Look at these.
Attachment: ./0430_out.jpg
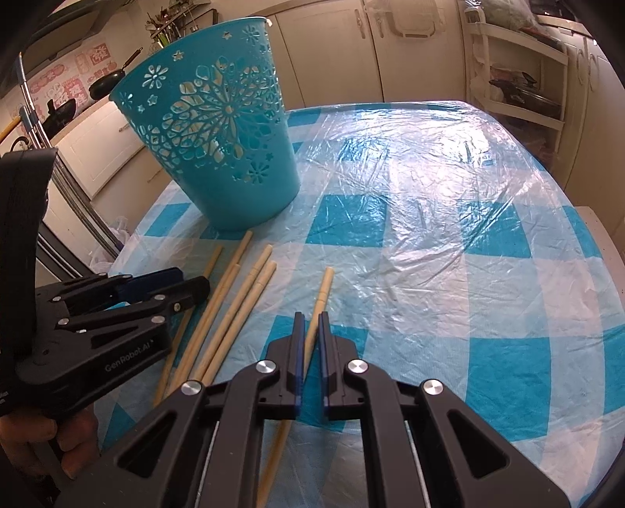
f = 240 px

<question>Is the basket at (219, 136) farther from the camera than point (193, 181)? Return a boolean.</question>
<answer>False</answer>
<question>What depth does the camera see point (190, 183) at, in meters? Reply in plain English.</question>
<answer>The distance between the lens and point (190, 183) is 0.157m.</answer>
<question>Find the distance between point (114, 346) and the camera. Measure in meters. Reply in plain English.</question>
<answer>The estimated depth of point (114, 346) from the camera is 0.065m.</answer>
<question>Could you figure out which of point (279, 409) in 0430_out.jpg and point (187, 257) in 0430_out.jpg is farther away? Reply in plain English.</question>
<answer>In terms of distance to the camera, between point (279, 409) in 0430_out.jpg and point (187, 257) in 0430_out.jpg the larger belongs to point (187, 257) in 0430_out.jpg.</answer>
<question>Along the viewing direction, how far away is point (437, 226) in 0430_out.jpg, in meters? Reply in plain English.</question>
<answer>The image puts point (437, 226) in 0430_out.jpg at a depth of 0.150m.</answer>
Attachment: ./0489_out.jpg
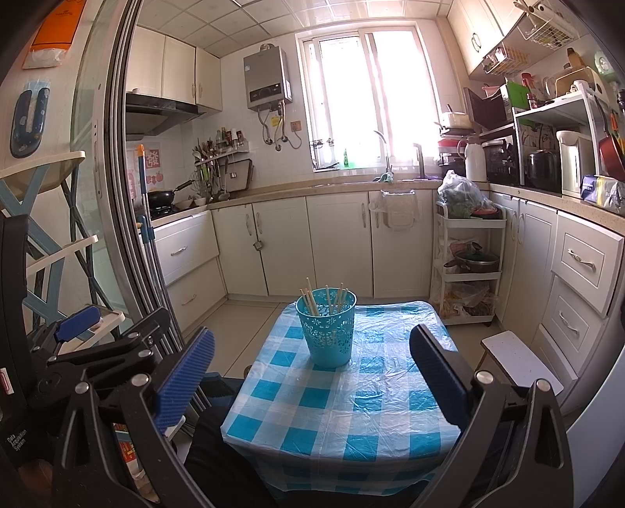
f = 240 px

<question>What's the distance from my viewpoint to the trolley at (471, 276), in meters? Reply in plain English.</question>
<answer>From the viewpoint of this photo, the trolley at (471, 276) is 1.023m away.</answer>
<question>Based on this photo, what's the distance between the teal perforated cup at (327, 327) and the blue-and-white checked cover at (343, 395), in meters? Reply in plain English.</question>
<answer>Going straight from the teal perforated cup at (327, 327) to the blue-and-white checked cover at (343, 395) covers 0.151m.</answer>
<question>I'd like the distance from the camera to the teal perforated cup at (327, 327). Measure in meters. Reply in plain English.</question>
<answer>Looking through the camera, the teal perforated cup at (327, 327) is about 0.476m away.</answer>
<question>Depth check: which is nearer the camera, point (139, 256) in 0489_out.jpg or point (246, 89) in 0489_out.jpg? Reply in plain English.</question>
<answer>Point (139, 256) in 0489_out.jpg and point (246, 89) in 0489_out.jpg differ in depth, and the closer of them is point (139, 256) in 0489_out.jpg.</answer>
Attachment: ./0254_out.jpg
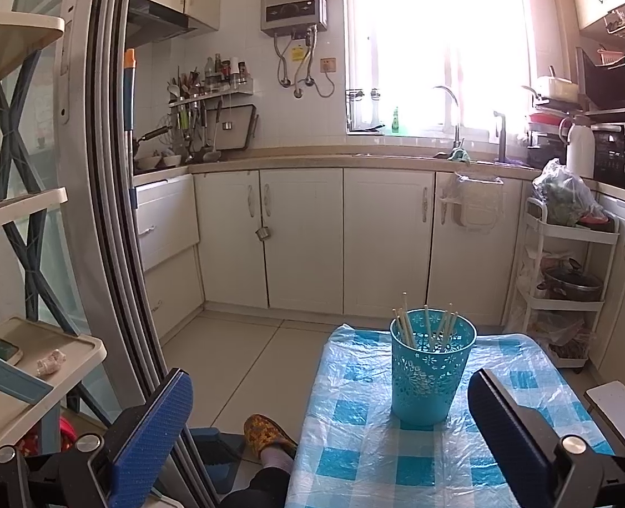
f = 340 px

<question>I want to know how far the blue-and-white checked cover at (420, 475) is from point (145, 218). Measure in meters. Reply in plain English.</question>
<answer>Taking depth into account, the blue-and-white checked cover at (420, 475) and point (145, 218) are 1.247m apart.</answer>
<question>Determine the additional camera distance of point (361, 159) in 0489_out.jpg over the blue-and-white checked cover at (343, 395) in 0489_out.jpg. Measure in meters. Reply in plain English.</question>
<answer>The depth offset of point (361, 159) in 0489_out.jpg relative to the blue-and-white checked cover at (343, 395) in 0489_out.jpg is 1.330m.</answer>
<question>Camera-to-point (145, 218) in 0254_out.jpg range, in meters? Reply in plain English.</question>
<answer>The distance between the lens and point (145, 218) in 0254_out.jpg is 1.224m.</answer>
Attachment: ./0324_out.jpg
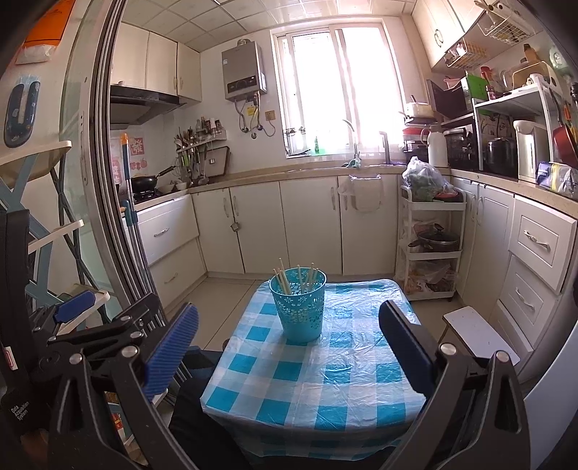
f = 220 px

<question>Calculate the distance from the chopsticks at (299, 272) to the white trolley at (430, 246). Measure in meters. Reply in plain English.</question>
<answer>The white trolley at (430, 246) lies at a distance from the chopsticks at (299, 272) of about 0.875m.</answer>
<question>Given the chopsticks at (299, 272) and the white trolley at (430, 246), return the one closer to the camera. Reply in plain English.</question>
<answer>Comparing the chopsticks at (299, 272) and the white trolley at (430, 246), the smaller distance from the camera belongs to the chopsticks.</answer>
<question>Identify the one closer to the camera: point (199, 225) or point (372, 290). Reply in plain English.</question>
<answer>Looking at point (199, 225) and point (372, 290), the camera sits closer to point (372, 290).</answer>
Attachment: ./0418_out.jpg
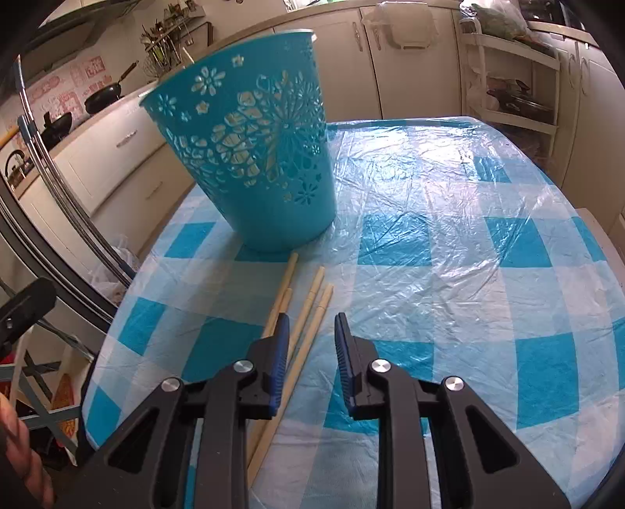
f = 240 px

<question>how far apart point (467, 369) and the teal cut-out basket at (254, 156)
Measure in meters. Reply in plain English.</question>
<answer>Between point (467, 369) and the teal cut-out basket at (254, 156), the distance is 0.175m.</answer>
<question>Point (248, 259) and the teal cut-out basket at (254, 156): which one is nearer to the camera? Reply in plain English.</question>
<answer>The nearer to the camera, of point (248, 259) and the teal cut-out basket at (254, 156), is the teal cut-out basket at (254, 156).</answer>
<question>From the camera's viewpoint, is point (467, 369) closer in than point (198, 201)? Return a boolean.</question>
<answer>True</answer>
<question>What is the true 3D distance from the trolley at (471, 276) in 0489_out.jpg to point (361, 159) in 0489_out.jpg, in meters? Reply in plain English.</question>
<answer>The trolley at (471, 276) in 0489_out.jpg and point (361, 159) in 0489_out.jpg sit about 1.234m from each other.</answer>
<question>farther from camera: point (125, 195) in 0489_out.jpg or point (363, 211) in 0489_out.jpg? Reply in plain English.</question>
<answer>Depth comparison of point (125, 195) in 0489_out.jpg and point (363, 211) in 0489_out.jpg: the farther is point (363, 211) in 0489_out.jpg.</answer>
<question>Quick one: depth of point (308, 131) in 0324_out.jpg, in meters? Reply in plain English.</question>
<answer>Looking through the camera, point (308, 131) in 0324_out.jpg is about 1.766m away.</answer>
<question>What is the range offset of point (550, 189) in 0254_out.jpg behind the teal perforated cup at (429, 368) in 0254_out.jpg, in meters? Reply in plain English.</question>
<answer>The additional distance from the camera to point (550, 189) in 0254_out.jpg, beyond the teal perforated cup at (429, 368) in 0254_out.jpg, is 0.528m.</answer>
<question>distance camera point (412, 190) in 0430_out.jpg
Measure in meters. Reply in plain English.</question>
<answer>The distance from the camera to point (412, 190) in 0430_out.jpg is 0.178m.</answer>
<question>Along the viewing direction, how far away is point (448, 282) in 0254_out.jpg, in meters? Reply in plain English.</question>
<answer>The camera sees point (448, 282) in 0254_out.jpg at a depth of 1.366m.</answer>
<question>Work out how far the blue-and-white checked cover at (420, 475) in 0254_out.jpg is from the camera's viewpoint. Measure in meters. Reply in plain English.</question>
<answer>The range from the camera to the blue-and-white checked cover at (420, 475) in 0254_out.jpg is 0.382m.</answer>
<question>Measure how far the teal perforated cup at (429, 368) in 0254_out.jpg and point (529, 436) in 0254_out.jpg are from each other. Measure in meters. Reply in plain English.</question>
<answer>The distance of the teal perforated cup at (429, 368) in 0254_out.jpg from point (529, 436) in 0254_out.jpg is about 0.393m.</answer>
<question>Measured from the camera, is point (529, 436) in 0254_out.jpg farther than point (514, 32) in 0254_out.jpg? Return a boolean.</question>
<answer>False</answer>
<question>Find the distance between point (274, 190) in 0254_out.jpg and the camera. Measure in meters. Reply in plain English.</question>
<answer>From where the picture was taken, point (274, 190) in 0254_out.jpg is about 1.456m away.</answer>
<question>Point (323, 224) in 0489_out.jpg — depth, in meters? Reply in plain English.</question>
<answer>The range from the camera to point (323, 224) in 0489_out.jpg is 1.424m.</answer>
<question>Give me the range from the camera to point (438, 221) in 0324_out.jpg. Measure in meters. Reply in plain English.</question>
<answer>Along the camera's viewing axis, point (438, 221) in 0324_out.jpg is 1.144m out.</answer>
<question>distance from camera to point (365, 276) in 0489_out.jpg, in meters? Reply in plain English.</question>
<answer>The z-distance from the camera to point (365, 276) in 0489_out.jpg is 1.462m.</answer>
